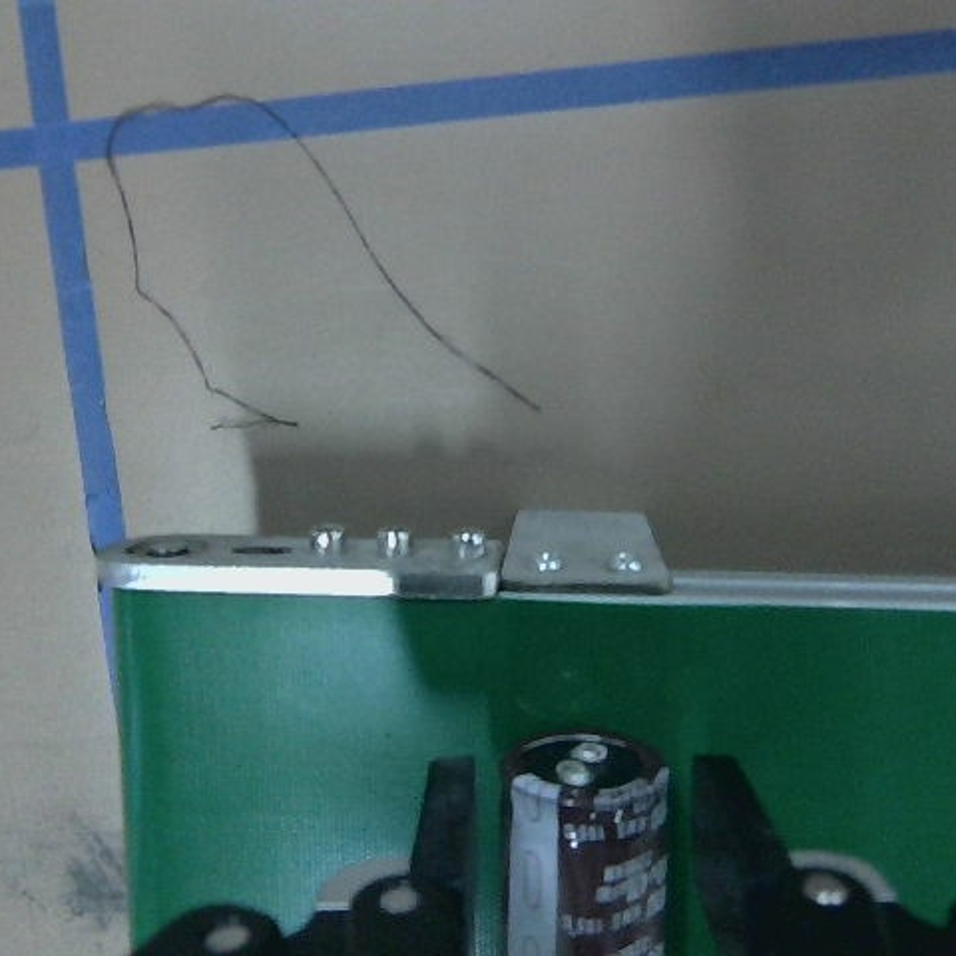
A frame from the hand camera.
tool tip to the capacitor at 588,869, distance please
0.5 inches.

